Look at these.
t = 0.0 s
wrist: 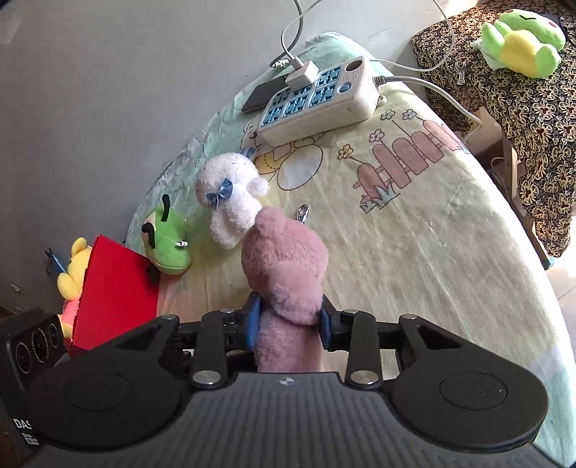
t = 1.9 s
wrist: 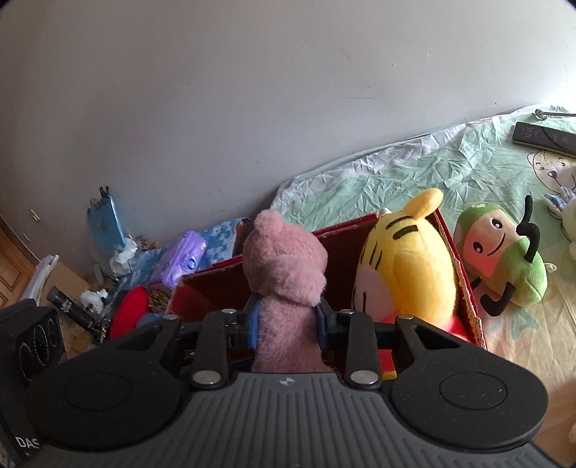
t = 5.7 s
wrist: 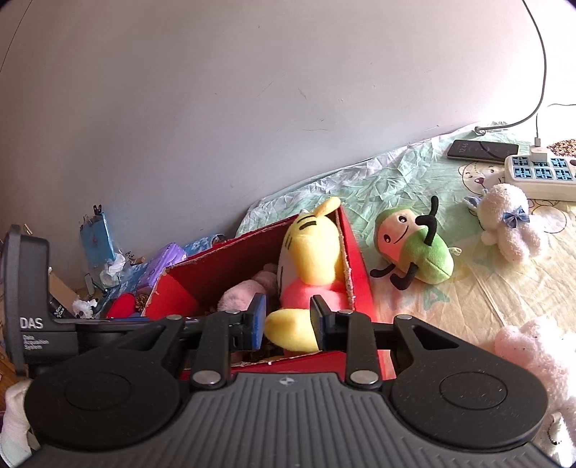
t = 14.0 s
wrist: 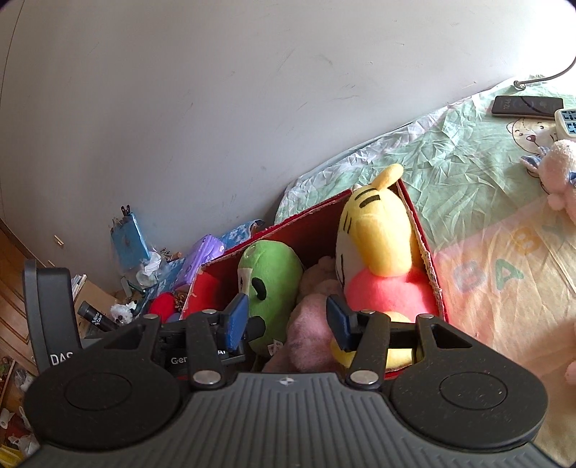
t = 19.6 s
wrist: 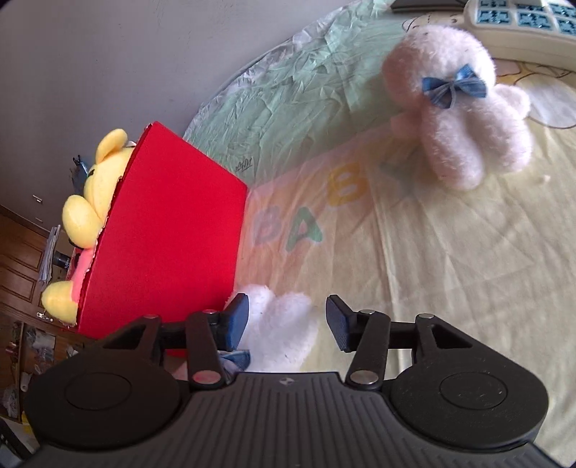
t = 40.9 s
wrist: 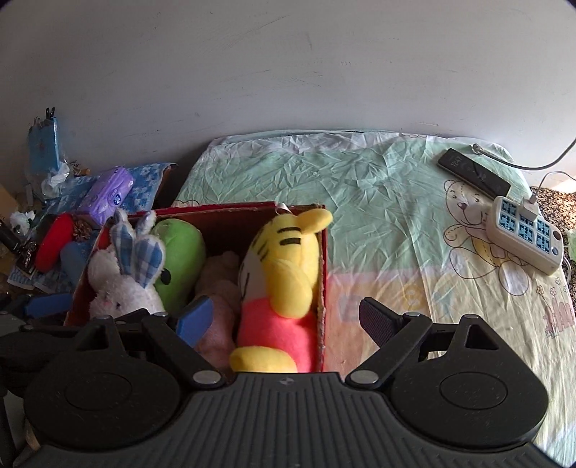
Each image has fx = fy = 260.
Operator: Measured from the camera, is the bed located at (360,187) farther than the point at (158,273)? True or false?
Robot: True.
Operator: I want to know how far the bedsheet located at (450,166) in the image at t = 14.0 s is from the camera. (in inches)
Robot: 14.7 inches.
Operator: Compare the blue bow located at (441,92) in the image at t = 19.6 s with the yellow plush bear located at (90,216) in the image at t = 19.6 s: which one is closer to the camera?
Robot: The blue bow.
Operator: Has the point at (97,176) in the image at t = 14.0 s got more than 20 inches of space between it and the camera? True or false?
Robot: True.
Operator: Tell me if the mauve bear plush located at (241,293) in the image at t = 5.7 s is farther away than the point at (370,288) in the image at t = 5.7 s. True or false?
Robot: False.
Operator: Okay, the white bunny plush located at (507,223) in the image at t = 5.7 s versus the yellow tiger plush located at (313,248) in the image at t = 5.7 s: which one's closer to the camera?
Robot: The yellow tiger plush.
